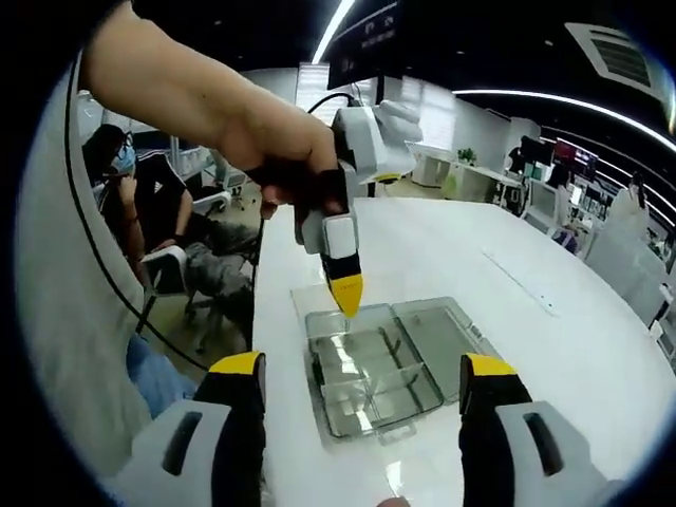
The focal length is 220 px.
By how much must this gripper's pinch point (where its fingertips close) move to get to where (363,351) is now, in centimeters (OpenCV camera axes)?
(0.0, 7.3, 15.4)

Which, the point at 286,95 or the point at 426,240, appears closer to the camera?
the point at 426,240

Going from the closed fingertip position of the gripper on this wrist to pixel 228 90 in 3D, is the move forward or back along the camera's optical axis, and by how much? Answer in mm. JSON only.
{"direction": "back", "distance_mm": 23}

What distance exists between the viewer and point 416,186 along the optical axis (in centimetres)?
416.7

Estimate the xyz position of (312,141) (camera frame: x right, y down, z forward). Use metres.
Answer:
(-0.031, -0.083, 0.143)

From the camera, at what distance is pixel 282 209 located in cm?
70.4

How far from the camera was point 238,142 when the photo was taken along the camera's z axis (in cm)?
13.4

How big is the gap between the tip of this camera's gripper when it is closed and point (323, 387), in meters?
0.100

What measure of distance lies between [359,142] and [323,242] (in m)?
0.083

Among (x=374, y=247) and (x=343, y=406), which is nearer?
(x=343, y=406)

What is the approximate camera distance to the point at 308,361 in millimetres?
260

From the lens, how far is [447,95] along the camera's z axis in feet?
12.015

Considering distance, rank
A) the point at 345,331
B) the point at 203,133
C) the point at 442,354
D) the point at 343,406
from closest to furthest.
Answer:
the point at 203,133
the point at 343,406
the point at 442,354
the point at 345,331

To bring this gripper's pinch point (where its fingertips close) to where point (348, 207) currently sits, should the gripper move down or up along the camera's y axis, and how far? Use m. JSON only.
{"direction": "up", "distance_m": 0.091}

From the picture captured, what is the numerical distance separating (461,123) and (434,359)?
17.907ft

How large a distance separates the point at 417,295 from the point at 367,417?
0.793 ft

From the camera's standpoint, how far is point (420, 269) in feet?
1.519

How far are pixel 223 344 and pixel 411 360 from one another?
1.173 meters

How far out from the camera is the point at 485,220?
0.824m

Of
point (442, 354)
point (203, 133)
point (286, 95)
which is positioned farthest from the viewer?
point (286, 95)

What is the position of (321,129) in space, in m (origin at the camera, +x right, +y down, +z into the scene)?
(-0.025, -0.094, 0.144)

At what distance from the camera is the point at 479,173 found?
10.854ft

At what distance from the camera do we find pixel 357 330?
0.311 meters

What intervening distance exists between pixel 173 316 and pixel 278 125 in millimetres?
1588

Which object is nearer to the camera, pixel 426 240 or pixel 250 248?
pixel 426 240

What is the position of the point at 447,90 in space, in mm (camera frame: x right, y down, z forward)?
(2019, -3674, 3585)

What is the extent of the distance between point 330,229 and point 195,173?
2.732 metres
